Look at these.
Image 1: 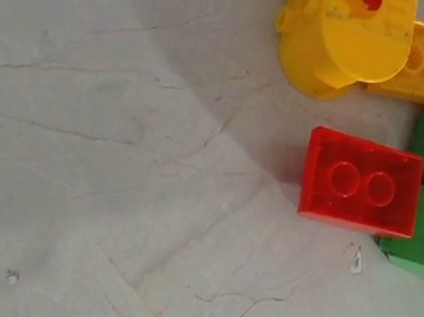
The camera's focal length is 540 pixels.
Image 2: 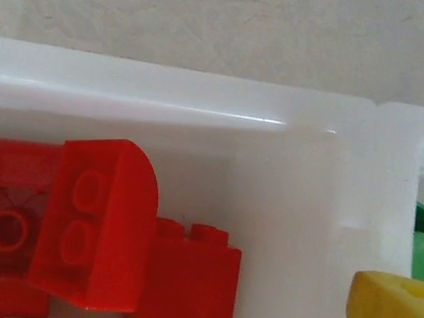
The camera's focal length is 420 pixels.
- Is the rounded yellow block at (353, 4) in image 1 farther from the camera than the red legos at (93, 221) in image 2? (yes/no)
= Yes.
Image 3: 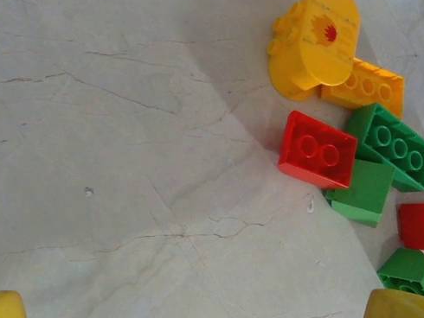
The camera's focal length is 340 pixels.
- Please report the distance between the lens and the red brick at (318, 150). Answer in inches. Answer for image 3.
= 7.7
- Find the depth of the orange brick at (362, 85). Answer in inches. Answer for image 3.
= 9.0
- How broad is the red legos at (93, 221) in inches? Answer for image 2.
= 1.4
